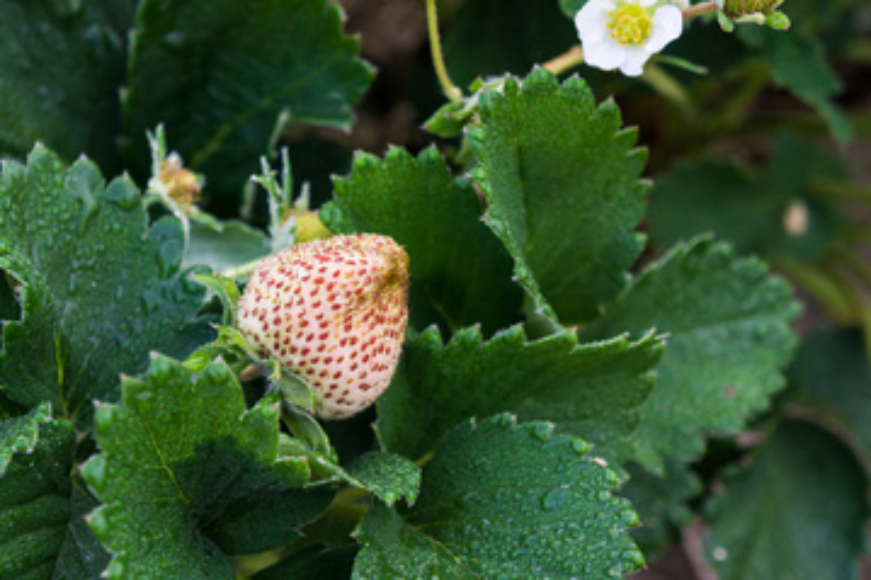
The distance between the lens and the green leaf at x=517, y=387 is 35 cm.
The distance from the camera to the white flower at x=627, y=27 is 34 cm.
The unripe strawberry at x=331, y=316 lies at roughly 32 cm from the camera.
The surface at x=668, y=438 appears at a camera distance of 39 cm.
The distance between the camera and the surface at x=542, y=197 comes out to 36 cm.
